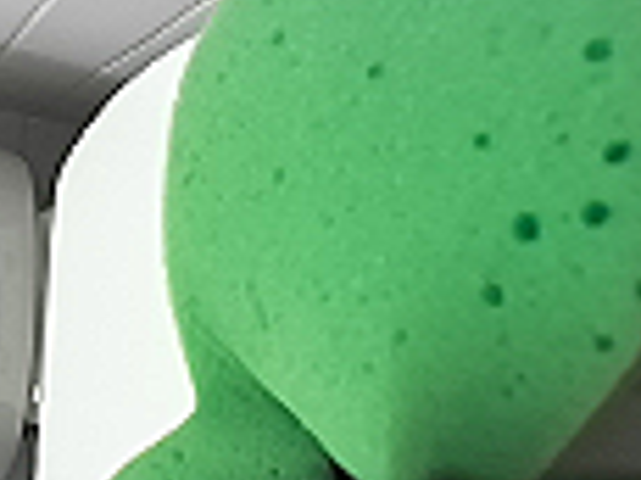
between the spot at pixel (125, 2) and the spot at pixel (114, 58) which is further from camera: the spot at pixel (114, 58)
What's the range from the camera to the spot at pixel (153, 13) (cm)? around 37.3 centimetres
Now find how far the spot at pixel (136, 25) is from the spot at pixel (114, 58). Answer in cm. around 7.6 centimetres
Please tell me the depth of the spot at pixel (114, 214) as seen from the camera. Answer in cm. around 28.5 centimetres
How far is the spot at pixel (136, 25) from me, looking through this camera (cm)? around 38.8 centimetres
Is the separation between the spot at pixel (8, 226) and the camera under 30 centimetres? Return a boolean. false
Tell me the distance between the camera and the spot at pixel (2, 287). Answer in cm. around 44.1 centimetres
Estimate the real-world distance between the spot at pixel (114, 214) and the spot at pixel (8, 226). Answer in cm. around 24.9 centimetres
